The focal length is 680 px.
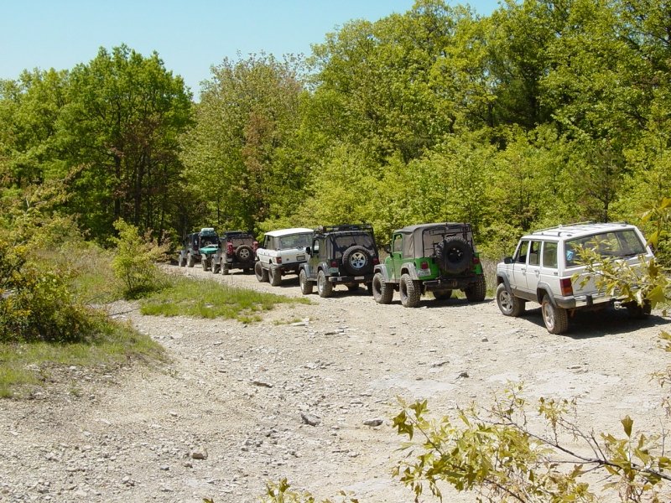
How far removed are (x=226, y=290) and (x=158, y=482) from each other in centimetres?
1321

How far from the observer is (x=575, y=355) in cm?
1081

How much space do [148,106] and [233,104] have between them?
5.44 m

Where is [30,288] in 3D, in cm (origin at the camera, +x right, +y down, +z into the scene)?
(-578, 71, 1284)

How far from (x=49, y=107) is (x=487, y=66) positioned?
91.5ft

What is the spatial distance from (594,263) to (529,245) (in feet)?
34.8

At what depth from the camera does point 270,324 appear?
1662 cm

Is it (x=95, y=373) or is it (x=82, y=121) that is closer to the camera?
(x=95, y=373)

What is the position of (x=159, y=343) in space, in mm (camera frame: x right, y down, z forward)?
(-4018, 2100, 15477)

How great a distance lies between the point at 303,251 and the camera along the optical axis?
25109 mm

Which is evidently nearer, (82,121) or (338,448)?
(338,448)

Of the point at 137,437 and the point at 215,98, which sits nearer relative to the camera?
the point at 137,437

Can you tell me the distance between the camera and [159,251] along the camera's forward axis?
21516mm

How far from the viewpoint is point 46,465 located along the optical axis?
7508mm

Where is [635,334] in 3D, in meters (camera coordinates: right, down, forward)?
(5.09, 1.42, 11.50)

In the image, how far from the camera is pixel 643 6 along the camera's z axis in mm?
27719

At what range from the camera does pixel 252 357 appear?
1383 centimetres

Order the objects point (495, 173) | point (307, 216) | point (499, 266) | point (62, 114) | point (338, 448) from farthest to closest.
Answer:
point (62, 114) → point (307, 216) → point (495, 173) → point (499, 266) → point (338, 448)

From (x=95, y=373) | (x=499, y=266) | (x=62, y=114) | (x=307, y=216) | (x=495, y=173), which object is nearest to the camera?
(x=95, y=373)

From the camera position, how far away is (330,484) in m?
7.28

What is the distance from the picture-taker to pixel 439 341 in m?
13.4

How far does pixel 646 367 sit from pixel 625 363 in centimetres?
38

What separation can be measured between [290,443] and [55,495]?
2891 millimetres
